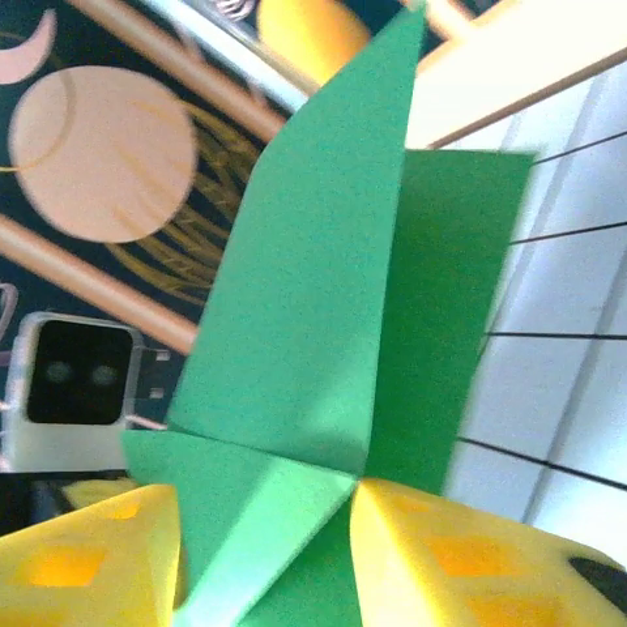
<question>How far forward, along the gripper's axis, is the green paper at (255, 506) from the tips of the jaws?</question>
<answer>8 mm</answer>
